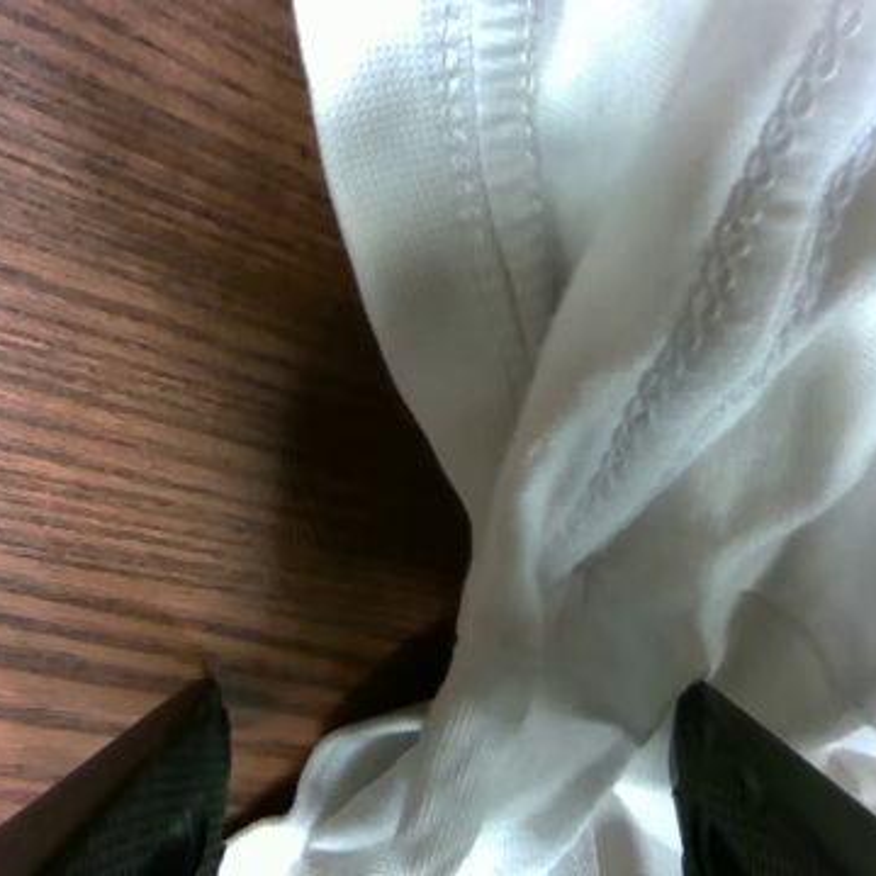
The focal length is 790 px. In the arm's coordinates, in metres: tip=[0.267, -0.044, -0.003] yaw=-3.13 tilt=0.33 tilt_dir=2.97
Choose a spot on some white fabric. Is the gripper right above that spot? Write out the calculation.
White fabric: pixel (772, 234)
Where the gripper would land: (449, 718)
Error right in the image ≈ 0.020 m
Error up in the image ≈ 0.061 m
Image right, in the arm's axes = (cos(yaw), sin(yaw)) = (cos(-3.13), sin(-3.13)) = (-1.000, -0.012)
Image up, in the arm's axes = (-sin(yaw), cos(yaw)) = (0.012, -1.000)
Move = error right × image right + error up × image up = 0.020 × (-1.000, -0.012) + 0.061 × (0.012, -1.000) = (-0.019, -0.061) m
Target = tip + move = (0.267, -0.044) + (-0.019, -0.061) = (0.248, -0.105) m
Length of the move = √((-0.019)² + (-0.061)²) = 0.064 m
Lined up (within 0.02 m)? 0.064 ≥ 0.02, so no
